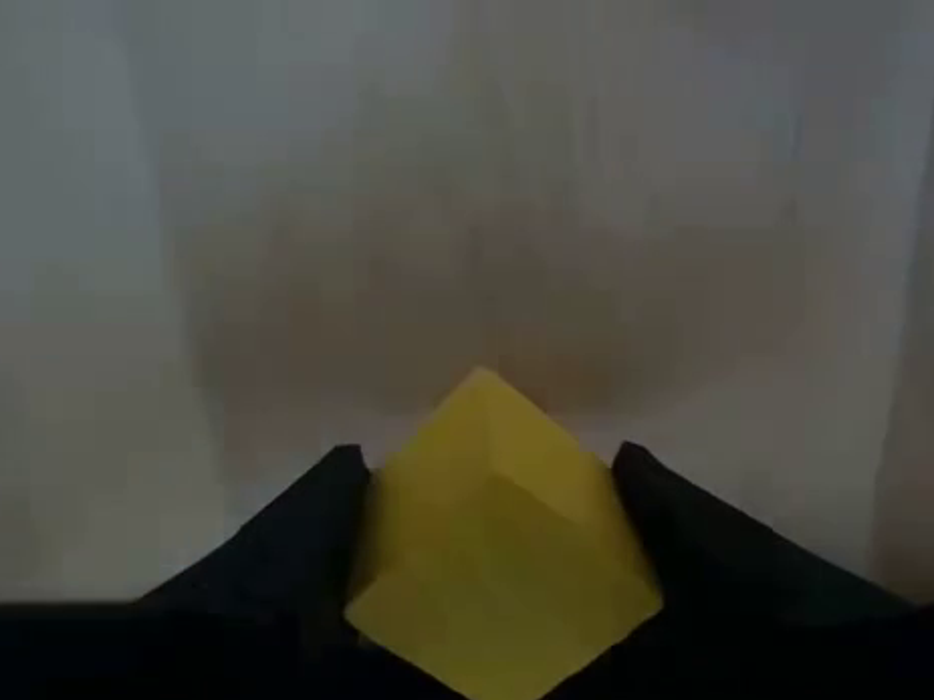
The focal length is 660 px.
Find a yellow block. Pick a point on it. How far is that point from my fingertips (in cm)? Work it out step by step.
Where the fingertips would meet: at (484, 477), depth ≈ 10.9 cm
Yellow block: at (499, 529), depth ≈ 7.9 cm
Forward = object depth − fingertip depth = 7.9 − 10.9 = -3.0 cm
Right of the fingertips ≈ -0.1 cm
Down from the fingertips ≈ 0.1 cm
Distance = √(forward² + right² + down²) = √((-3.0)² + (-0.1)² + 0.1²) = 3.0 cm
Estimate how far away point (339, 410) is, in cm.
12.5
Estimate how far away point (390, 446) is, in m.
0.13
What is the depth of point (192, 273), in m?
0.12
